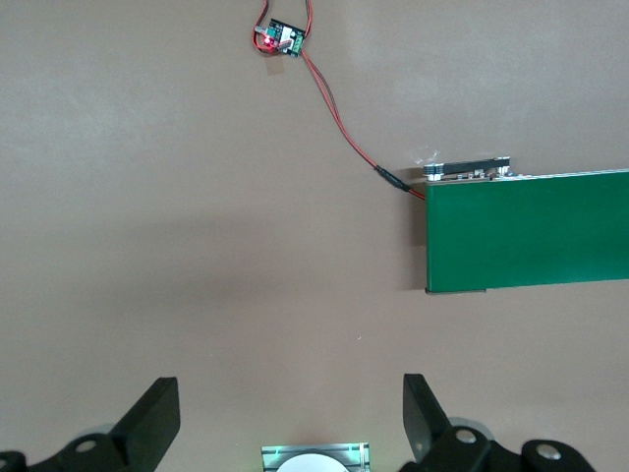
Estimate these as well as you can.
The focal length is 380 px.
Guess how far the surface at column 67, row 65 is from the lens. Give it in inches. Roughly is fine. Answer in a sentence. The z-distance from the camera to the surface at column 67, row 65 is 21 in.
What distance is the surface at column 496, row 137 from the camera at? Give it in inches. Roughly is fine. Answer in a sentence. From the lens, the surface at column 496, row 137 is about 21 in away.
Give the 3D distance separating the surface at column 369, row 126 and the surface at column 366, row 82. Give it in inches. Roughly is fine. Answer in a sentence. Taking depth into account, the surface at column 369, row 126 and the surface at column 366, row 82 are 2 in apart.
